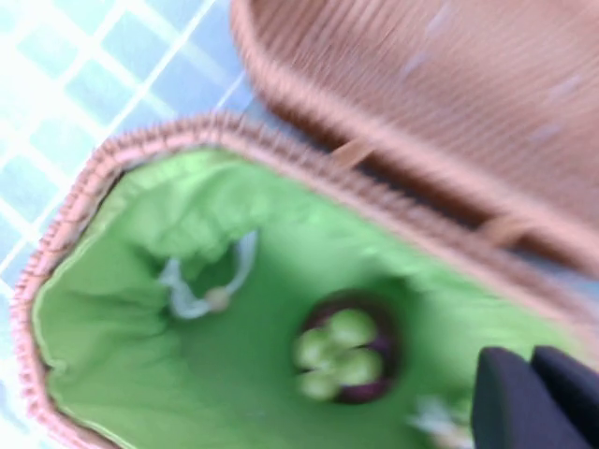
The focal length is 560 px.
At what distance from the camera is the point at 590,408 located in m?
0.092

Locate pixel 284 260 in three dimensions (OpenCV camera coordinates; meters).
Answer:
(-0.005, 0.019, 0.360)

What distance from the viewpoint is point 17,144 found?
15.01 inches

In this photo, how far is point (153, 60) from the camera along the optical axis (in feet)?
1.254

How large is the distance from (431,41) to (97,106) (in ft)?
0.731

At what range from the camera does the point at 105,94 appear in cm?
37.8

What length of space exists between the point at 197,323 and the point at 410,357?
13.8 cm

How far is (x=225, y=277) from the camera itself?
0.367 metres

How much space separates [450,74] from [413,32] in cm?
3.6

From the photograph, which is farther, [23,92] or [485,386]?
[23,92]

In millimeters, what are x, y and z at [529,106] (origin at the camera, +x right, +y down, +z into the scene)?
(152, -80, 363)

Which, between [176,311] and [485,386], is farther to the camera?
[176,311]

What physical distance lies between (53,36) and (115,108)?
0.227 ft

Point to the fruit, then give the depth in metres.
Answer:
(346,356), 0.351 metres

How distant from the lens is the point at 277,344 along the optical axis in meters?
0.364

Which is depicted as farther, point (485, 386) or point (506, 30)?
point (506, 30)

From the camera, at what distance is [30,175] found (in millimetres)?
380

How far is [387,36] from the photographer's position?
1.193 feet
